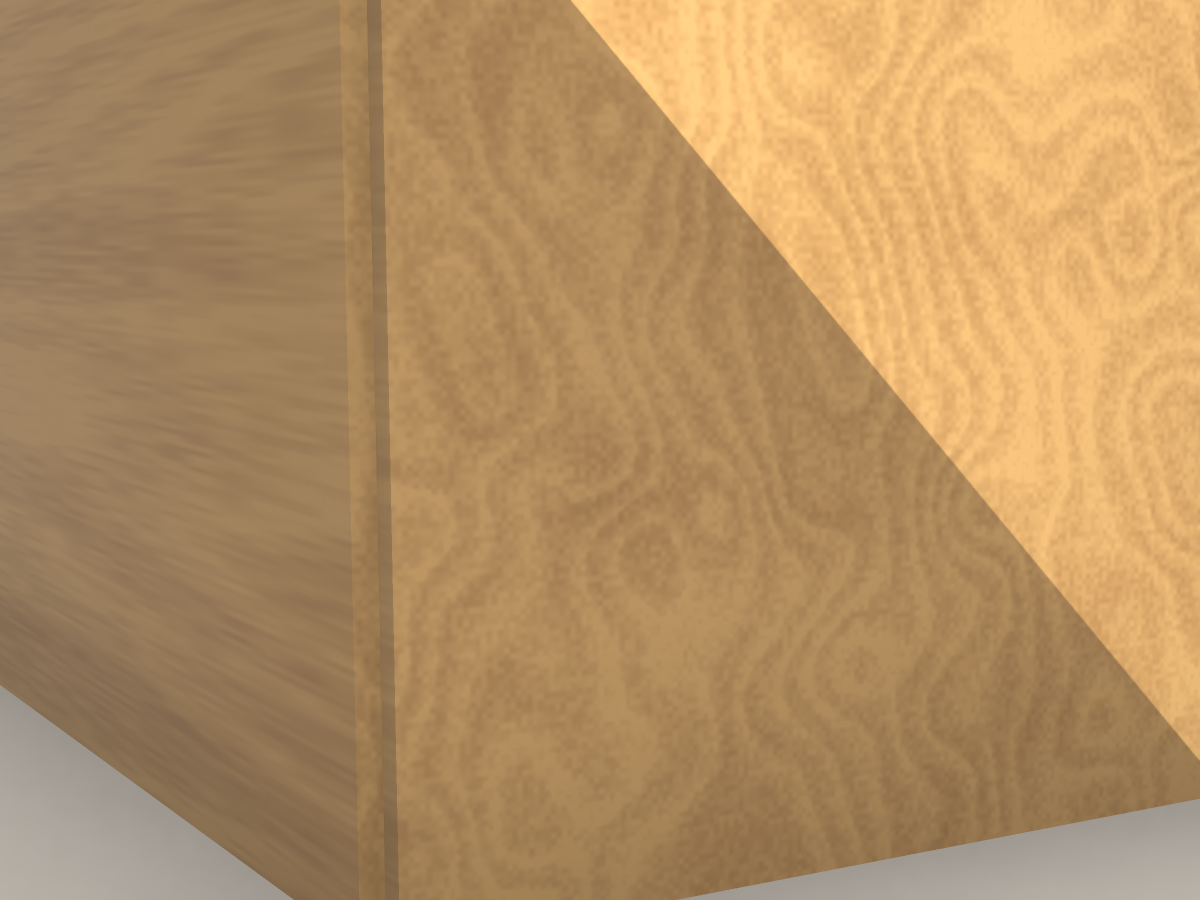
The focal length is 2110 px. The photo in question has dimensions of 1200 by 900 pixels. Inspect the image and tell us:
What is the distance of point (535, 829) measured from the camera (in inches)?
10.49

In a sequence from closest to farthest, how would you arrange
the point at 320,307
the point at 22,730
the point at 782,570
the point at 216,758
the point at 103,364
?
the point at 320,307, the point at 782,570, the point at 216,758, the point at 103,364, the point at 22,730

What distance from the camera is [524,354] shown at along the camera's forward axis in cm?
26.0

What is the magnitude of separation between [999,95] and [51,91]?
163mm

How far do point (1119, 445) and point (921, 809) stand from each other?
0.061 m

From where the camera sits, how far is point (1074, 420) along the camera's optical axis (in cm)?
30.5

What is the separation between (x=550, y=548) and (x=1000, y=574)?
0.074 metres

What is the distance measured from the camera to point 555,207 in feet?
0.854

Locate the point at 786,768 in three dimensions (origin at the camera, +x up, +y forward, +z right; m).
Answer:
(-0.043, 0.285, 0.025)

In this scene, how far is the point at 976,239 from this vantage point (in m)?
0.294

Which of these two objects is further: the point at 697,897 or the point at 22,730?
the point at 22,730

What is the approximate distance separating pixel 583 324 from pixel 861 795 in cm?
7.9

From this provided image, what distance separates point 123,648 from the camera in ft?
1.118

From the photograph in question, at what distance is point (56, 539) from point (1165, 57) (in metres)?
0.204

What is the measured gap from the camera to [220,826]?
11.97 inches

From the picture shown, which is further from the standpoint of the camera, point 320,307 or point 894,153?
point 894,153

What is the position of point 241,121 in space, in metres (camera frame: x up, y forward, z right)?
(0.044, 0.279, -0.048)

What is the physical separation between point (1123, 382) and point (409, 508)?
116mm

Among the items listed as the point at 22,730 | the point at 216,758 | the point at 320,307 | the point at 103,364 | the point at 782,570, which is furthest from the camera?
the point at 22,730

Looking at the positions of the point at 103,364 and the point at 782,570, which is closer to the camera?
the point at 782,570

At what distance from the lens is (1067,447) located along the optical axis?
30.5cm

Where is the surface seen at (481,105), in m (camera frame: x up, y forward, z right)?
(0.042, 0.254, -0.014)

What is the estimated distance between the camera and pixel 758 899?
0.278 m
